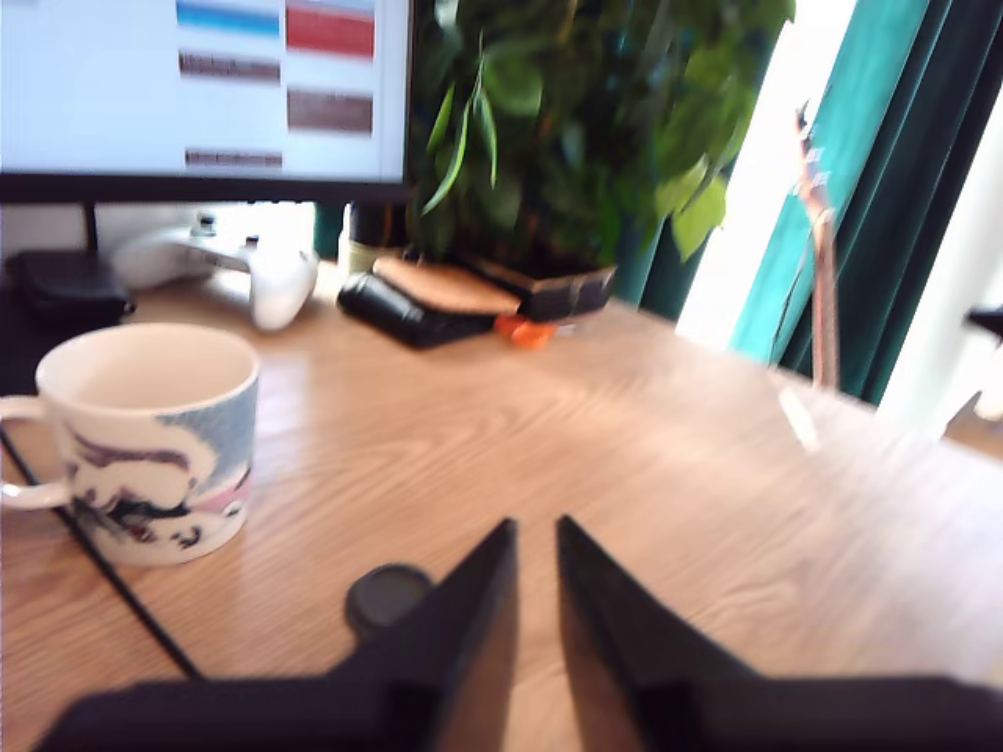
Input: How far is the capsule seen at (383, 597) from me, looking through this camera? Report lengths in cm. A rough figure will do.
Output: roughly 28 cm
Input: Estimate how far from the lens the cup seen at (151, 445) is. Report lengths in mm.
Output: roughly 277 mm
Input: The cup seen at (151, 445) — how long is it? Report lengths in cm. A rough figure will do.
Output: roughly 11 cm
